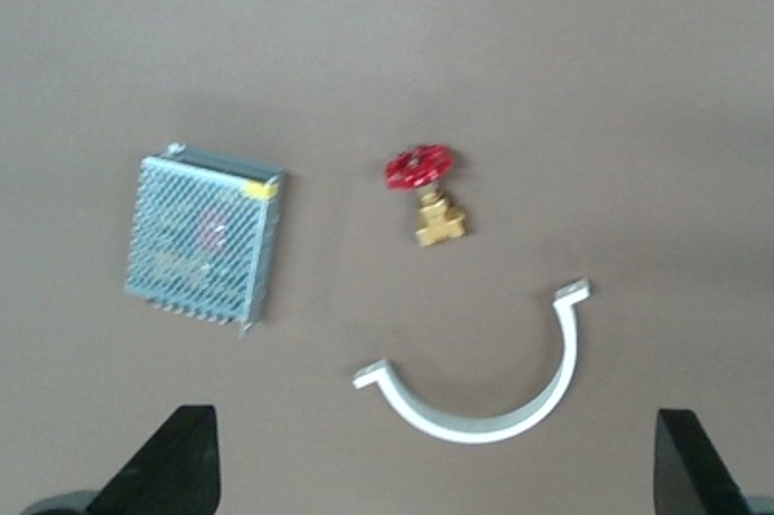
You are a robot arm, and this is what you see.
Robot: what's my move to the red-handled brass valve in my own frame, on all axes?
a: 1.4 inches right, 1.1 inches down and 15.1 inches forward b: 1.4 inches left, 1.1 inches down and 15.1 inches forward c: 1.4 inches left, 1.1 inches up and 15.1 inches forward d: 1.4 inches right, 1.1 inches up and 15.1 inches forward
c
